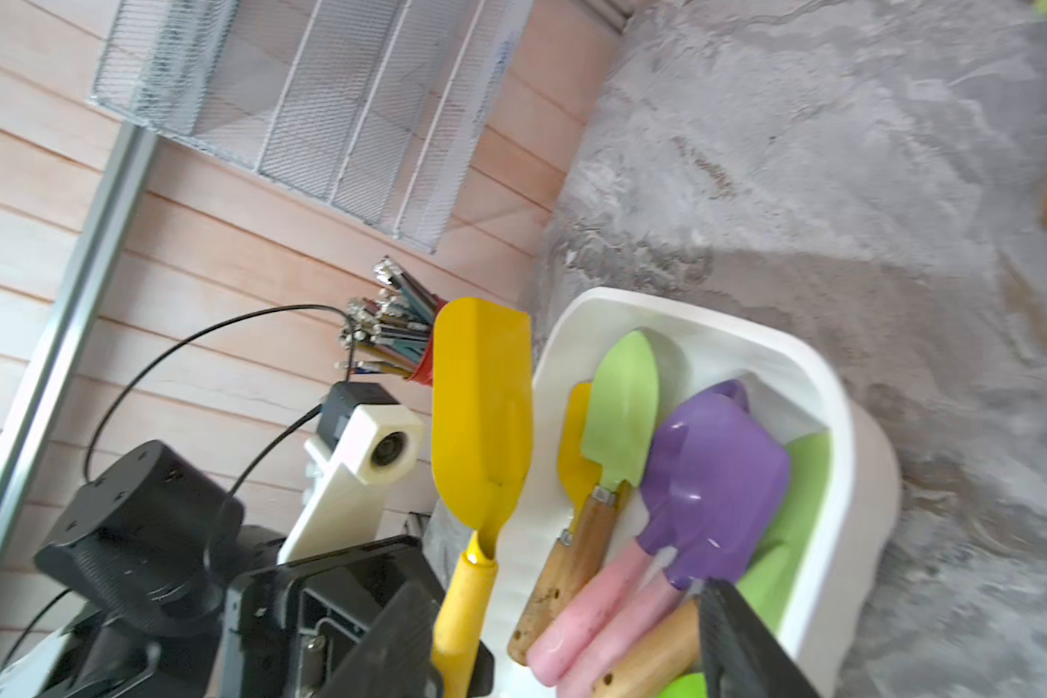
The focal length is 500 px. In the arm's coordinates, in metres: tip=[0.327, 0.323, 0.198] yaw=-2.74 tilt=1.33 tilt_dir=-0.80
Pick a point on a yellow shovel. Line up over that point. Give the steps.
Yellow shovel: pixel (484, 409)
Spot straight below the gripper: (997, 680)
Gap right in the picture: about -0.070 m
Gap up in the picture: about 0.074 m
Picture right, in the arm's axes = (cos(yaw), sin(yaw)) = (cos(-2.74), sin(-2.74)) = (-0.920, -0.391)
Picture up, in the arm's axes = (-sin(yaw), cos(yaw)) = (0.391, -0.920)
Move = gap right * picture right + gap up * picture up = -0.070 * (-0.920, -0.391) + 0.074 * (0.391, -0.920) = (0.093, -0.041) m
Target = tip + move = (0.327, 0.323) + (0.093, -0.041) = (0.420, 0.282) m
Distance to move = sqrt(0.093^2 + (-0.041)^2) = 0.102 m
Lined up before moving (within 0.02 m)? 0.102 >= 0.02, so no
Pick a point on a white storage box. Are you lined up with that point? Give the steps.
White storage box: pixel (852, 409)
Spot straight below the gripper: (997, 680)
Gap right in the picture: about 0.015 m (as if seen from straight overhead; perspective puts the point's pixel left of the landing spot)
Gap up in the picture: about 0.070 m
Picture right, in the arm's axes = (cos(yaw), sin(yaw)) = (cos(-2.74), sin(-2.74)) = (-0.920, -0.391)
Picture up, in the arm's axes = (-sin(yaw), cos(yaw)) = (0.391, -0.920)
Move = gap right * picture right + gap up * picture up = 0.015 * (-0.920, -0.391) + 0.070 * (0.391, -0.920) = (0.014, -0.070) m
Target = tip + move = (0.327, 0.323) + (0.014, -0.070) = (0.341, 0.253) m
Distance to move = sqrt(0.014^2 + (-0.070)^2) = 0.071 m
Lined up (within 0.02 m)? 0.071 >= 0.02, so no
